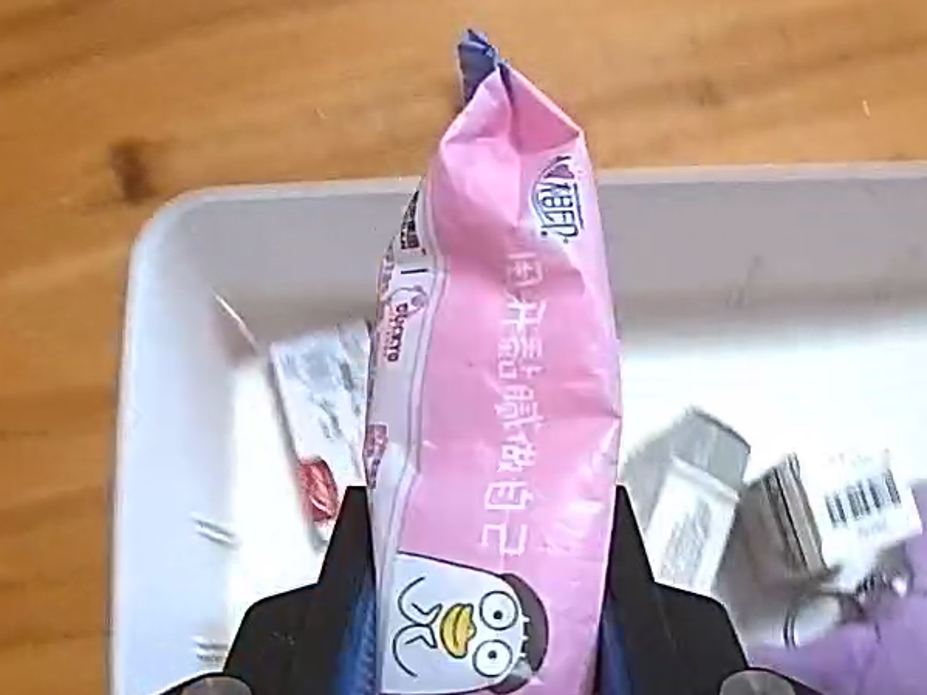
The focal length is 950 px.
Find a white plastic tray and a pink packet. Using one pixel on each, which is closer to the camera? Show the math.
White plastic tray: at (805, 305), depth ≈ 30.0 cm
Pink packet: at (495, 361), depth ≈ 10.9 cm
Depths: 10.9 < 30.0
Closer: pink packet
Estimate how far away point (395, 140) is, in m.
0.34
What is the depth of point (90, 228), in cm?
33.5
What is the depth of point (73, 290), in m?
0.33
